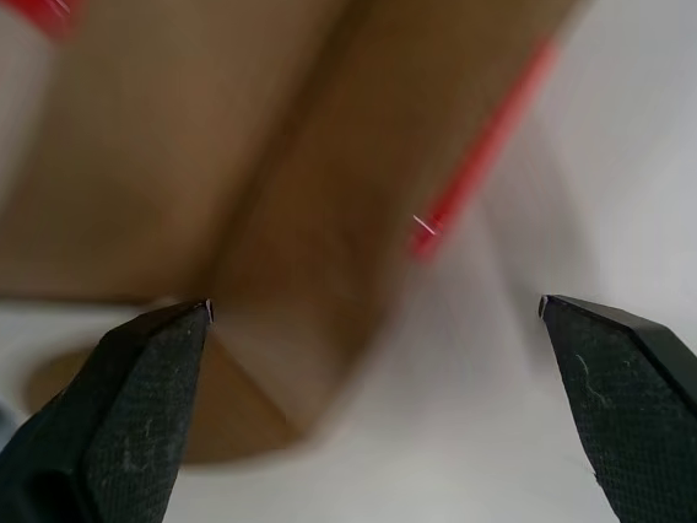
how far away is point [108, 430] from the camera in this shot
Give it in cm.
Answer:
Roughly 6.0 cm from the viewpoint.
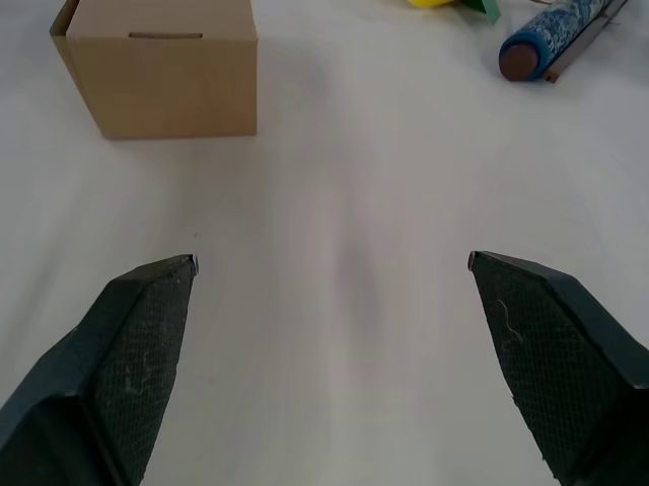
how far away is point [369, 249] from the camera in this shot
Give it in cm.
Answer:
Roughly 19.7 cm from the viewpoint.
